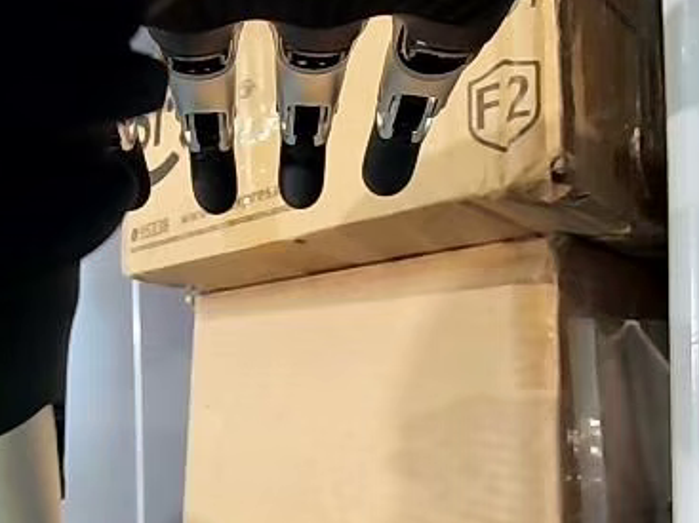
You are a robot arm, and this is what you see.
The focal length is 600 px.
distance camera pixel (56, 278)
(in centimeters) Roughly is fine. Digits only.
6
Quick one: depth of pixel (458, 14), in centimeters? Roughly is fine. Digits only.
9
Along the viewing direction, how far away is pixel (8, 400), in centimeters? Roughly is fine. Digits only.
6
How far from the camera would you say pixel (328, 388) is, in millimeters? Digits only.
335
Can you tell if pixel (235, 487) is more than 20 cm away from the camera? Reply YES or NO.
YES
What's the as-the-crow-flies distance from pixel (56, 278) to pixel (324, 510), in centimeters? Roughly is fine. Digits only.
30
